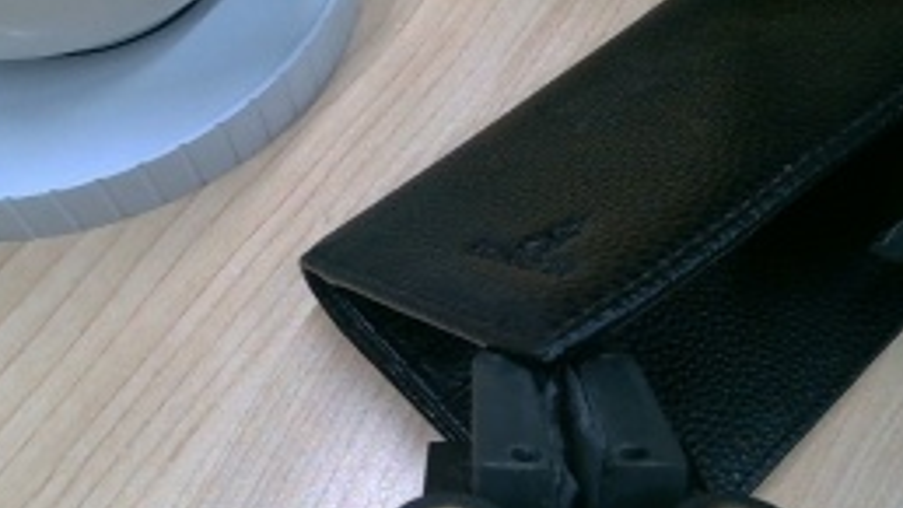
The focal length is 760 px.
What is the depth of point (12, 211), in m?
0.173
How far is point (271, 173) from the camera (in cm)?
18.9
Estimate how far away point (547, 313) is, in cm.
9.6
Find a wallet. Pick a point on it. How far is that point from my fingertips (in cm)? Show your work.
Where the fingertips would meet: pixel (534, 408), depth ~ 11.4 cm
Wallet: pixel (652, 222), depth ~ 10.3 cm
Ahead = object depth - fingertip depth = 10.3 - 11.4 = -1.1 cm
Right of the fingertips ~ 1.5 cm
Down from the fingertips ~ -2.6 cm
Distance = sqrt(ahead**2 + right**2 + down**2) = sqrt((-1.1)**2 + 1.5**2 + (-2.6)**2) = 3.2 cm
